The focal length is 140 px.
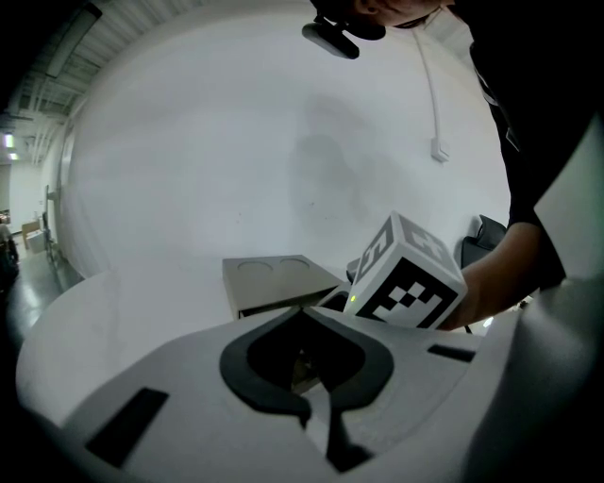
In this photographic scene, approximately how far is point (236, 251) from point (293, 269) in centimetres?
27.5

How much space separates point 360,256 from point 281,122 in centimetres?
57.1

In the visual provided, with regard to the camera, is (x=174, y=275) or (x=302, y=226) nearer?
(x=174, y=275)

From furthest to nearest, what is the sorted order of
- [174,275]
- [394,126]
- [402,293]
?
[394,126], [174,275], [402,293]

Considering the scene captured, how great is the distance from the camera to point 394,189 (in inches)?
18.82

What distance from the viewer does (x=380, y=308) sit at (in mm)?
80

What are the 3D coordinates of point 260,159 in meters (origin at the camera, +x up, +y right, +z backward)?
(0.274, -0.141, -0.440)

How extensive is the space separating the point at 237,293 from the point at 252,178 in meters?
0.385

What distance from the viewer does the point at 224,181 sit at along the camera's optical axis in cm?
45.2

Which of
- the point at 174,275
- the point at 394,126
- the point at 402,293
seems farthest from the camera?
the point at 394,126

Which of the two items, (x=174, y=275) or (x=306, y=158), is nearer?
(x=174, y=275)

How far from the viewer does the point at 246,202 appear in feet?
1.545

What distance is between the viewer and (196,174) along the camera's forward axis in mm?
441

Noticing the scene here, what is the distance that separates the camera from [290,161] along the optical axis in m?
0.445

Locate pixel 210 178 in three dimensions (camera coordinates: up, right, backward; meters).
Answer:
(0.225, -0.331, -0.448)

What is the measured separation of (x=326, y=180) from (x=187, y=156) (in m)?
0.549

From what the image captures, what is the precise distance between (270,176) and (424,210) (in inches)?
25.59

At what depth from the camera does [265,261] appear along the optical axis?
36.5 centimetres

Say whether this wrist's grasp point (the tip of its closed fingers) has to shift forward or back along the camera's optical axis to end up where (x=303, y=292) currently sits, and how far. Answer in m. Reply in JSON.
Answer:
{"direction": "forward", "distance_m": 0.154}

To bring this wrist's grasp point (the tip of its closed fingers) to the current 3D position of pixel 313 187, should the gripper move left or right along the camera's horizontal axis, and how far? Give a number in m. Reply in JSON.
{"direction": "right", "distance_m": 0.035}

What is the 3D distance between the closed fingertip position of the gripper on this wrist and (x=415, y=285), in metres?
0.077

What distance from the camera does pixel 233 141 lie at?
1.378 ft

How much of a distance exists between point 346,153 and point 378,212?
24.8 cm

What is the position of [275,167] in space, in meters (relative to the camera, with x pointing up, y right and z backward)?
(0.246, -0.088, -0.447)

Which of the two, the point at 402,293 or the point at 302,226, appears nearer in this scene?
the point at 402,293

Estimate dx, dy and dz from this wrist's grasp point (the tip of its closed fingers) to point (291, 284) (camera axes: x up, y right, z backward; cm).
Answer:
(-3.9, -2.9, -17.7)

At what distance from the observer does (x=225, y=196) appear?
464 millimetres
